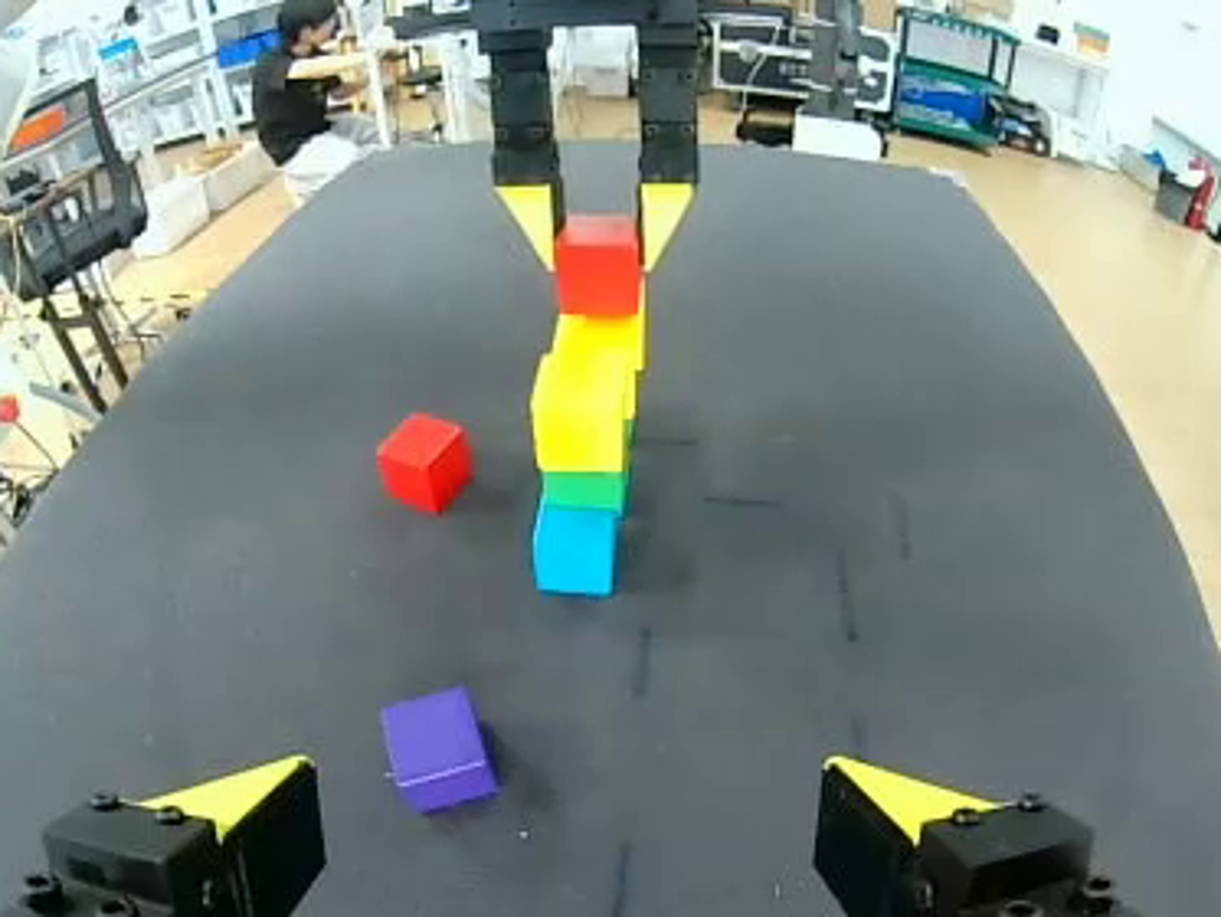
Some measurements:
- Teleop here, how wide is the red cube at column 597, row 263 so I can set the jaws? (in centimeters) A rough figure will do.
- In reality, the red cube at column 597, row 263 is 3 cm wide.
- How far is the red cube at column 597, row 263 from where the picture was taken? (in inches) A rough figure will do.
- In camera coordinates, the red cube at column 597, row 263 has a depth of 10 in.
